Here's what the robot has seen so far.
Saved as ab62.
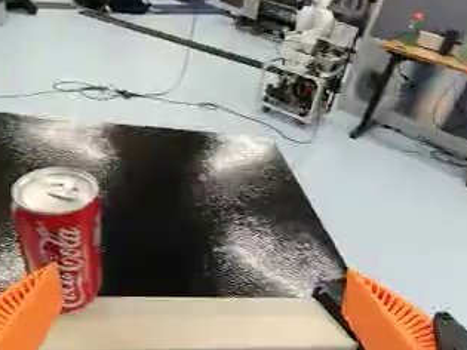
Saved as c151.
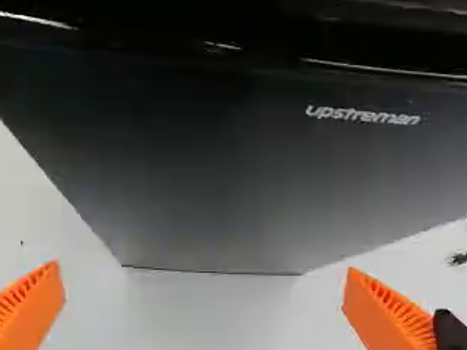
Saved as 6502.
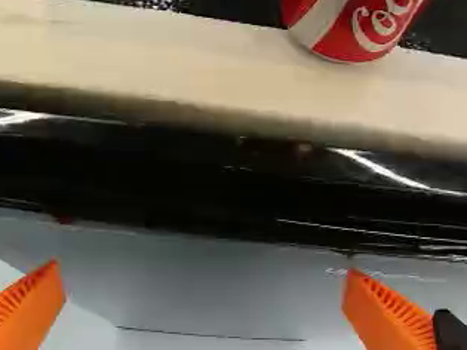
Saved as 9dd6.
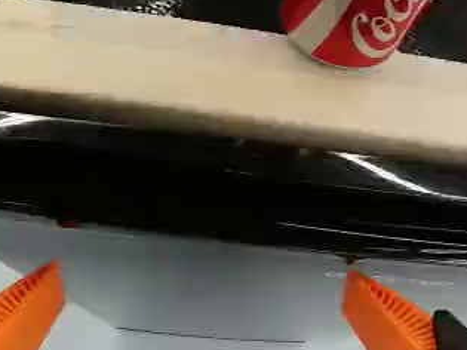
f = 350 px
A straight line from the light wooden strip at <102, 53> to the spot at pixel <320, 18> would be 0.09 m long.
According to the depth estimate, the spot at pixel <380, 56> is 0.16 m from the camera.
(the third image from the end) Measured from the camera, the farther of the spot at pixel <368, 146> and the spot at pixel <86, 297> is the spot at pixel <86, 297>.
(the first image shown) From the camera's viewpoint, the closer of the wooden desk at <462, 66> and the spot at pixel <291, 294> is the spot at pixel <291, 294>.
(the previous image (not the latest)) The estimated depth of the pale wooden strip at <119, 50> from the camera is 0.15 m.
